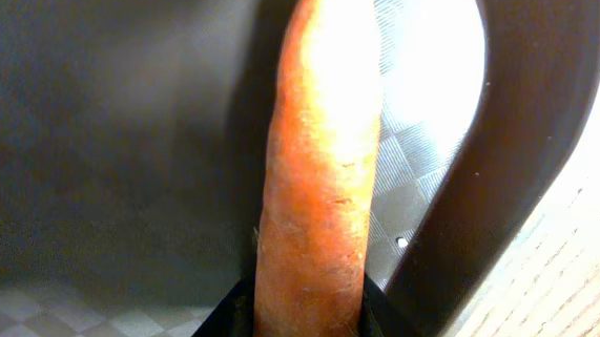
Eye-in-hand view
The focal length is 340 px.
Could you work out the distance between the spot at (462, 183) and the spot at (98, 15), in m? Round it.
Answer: 0.08 m
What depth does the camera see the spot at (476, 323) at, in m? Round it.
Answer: 0.10 m
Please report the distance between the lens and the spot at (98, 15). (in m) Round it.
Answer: 0.06 m
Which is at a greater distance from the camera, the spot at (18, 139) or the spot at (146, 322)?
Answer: The spot at (146, 322)
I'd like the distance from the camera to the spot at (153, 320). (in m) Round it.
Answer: 0.10 m
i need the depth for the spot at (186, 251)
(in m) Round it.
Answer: 0.09 m
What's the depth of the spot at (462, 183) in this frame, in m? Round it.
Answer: 0.07 m
